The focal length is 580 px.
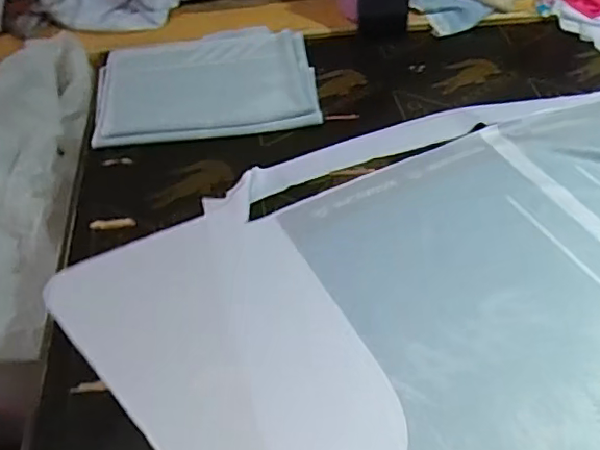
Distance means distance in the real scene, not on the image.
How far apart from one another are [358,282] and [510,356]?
164mm

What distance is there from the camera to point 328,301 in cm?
59.9

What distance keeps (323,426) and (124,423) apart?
18.0 cm

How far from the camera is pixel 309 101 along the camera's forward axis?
77.8 cm

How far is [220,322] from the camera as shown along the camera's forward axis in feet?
1.923

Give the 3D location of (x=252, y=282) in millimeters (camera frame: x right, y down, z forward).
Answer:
(-50, 61, 614)

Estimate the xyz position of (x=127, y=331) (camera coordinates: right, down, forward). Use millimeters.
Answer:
(-170, 106, 575)

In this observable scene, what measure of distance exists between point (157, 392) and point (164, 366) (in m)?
0.025

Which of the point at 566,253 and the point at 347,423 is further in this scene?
the point at 566,253

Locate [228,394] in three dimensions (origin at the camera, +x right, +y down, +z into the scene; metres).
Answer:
(-0.066, 0.157, 0.540)

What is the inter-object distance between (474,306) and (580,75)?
43.2 centimetres

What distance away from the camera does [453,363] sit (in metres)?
0.559

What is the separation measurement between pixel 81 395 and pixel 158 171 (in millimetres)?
288

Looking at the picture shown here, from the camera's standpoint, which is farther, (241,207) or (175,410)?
(241,207)

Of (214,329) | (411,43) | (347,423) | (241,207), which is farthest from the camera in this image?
(411,43)

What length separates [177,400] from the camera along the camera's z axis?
1.759 feet

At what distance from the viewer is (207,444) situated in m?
0.513

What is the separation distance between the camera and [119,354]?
56.1 centimetres

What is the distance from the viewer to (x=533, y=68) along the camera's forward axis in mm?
846

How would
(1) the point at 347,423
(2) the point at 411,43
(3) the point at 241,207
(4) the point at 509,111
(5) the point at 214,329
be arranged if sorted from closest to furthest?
(1) the point at 347,423 < (5) the point at 214,329 < (3) the point at 241,207 < (4) the point at 509,111 < (2) the point at 411,43

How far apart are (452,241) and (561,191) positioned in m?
0.161

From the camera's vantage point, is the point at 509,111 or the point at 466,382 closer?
the point at 466,382

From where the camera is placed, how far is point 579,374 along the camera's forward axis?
548 mm
